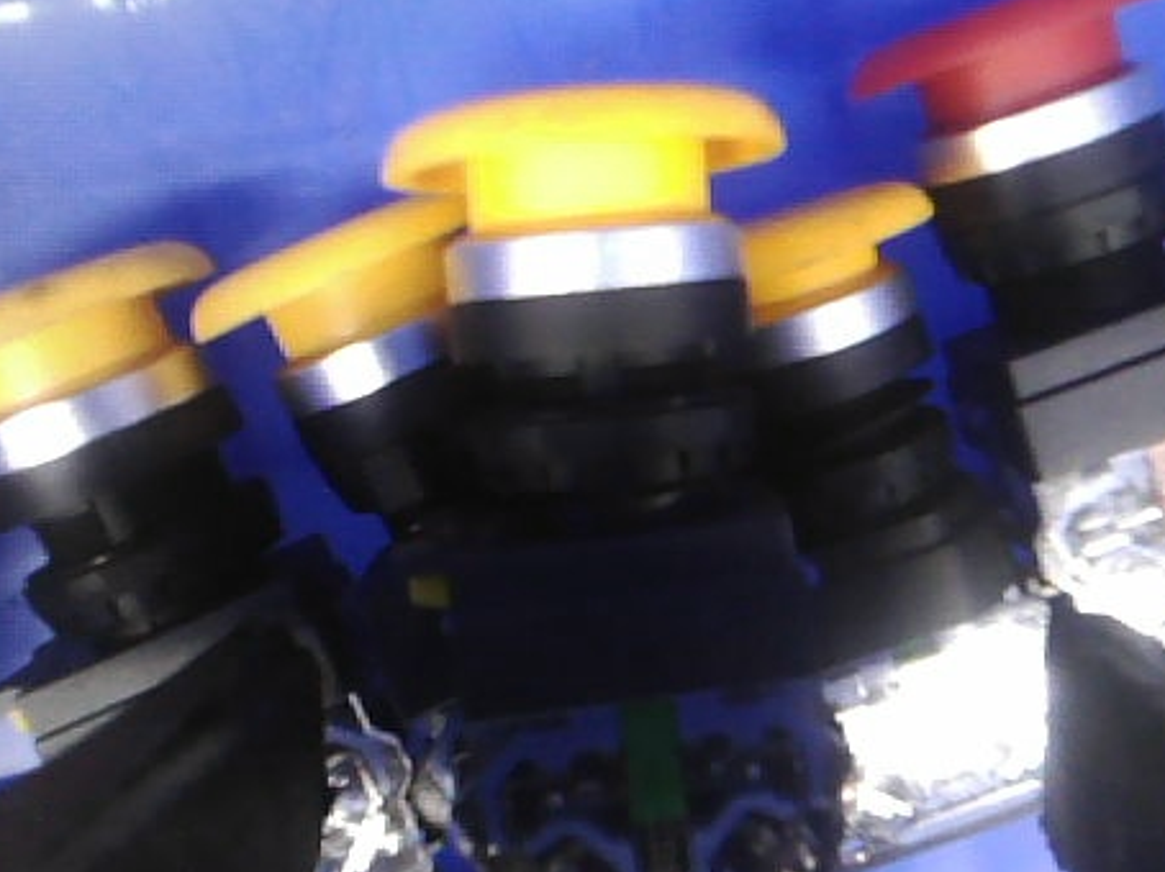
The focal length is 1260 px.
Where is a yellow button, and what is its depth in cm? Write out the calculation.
Pixel: (609, 152)
Opposite edges: (385, 173), (784, 140)
Size in pixels = √((784 − 385)² + (173 − 140)²) = 400 px
Actual size ≈ 3.7 cm
Distance = focal length × actual size / size in pixels = 1260 × 3.7 / 400 = 11.7 cm
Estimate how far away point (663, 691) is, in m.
0.113
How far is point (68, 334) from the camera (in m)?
0.131
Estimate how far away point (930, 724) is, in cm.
14.6
